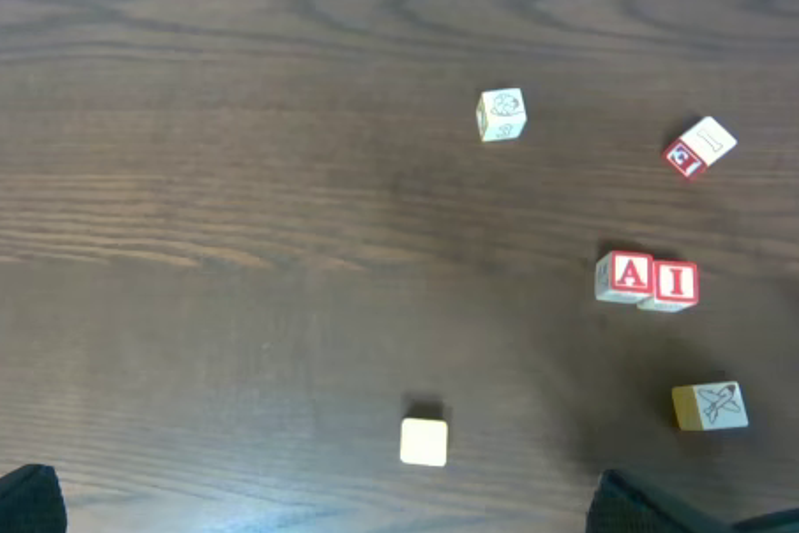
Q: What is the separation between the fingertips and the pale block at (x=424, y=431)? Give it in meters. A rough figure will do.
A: 0.31 m
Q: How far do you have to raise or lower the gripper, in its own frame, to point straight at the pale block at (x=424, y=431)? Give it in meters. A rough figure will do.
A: down: 0.19 m
